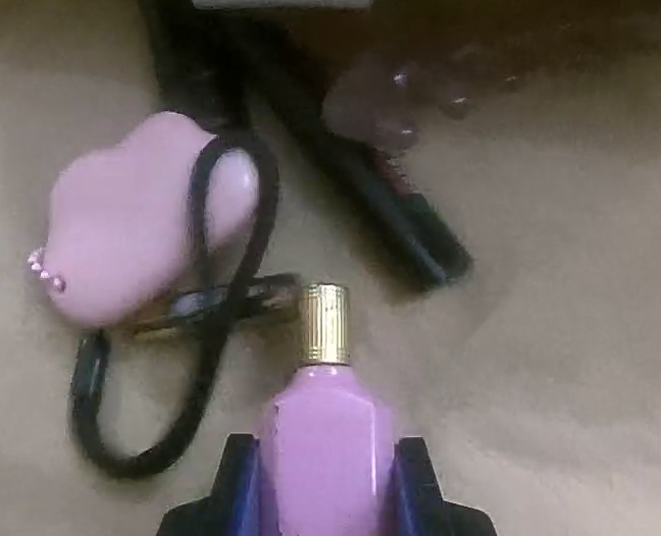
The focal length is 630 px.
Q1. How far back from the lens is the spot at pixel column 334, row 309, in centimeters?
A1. Roughly 11.6 centimeters.

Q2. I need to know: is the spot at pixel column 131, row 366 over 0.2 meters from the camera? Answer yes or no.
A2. no

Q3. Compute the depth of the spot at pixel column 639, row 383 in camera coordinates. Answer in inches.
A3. About 5.0 inches.

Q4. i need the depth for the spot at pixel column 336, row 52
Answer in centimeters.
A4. The camera is 14.9 centimeters from the spot at pixel column 336, row 52.

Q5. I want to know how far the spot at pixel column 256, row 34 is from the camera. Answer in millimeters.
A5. 149 millimeters, roughly.

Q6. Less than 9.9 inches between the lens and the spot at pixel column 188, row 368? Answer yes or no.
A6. yes

